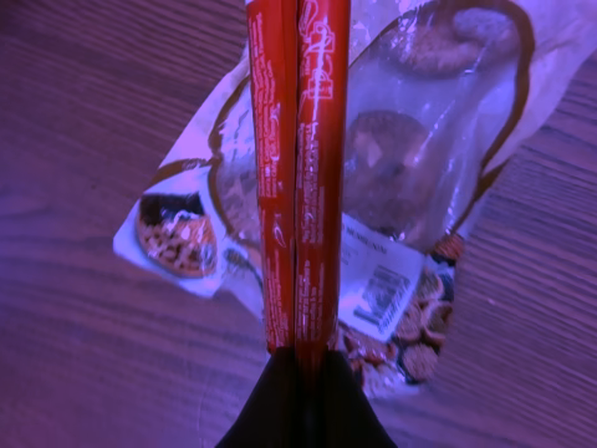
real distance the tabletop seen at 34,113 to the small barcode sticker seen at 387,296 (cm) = 22
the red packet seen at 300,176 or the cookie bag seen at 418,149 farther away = cookie bag
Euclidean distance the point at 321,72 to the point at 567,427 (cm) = 18
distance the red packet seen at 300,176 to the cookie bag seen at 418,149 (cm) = 9
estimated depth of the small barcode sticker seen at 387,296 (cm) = 16
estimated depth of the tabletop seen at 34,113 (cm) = 24
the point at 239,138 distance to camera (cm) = 18
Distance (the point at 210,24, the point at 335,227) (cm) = 17
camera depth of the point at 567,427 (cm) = 17
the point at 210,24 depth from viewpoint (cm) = 20
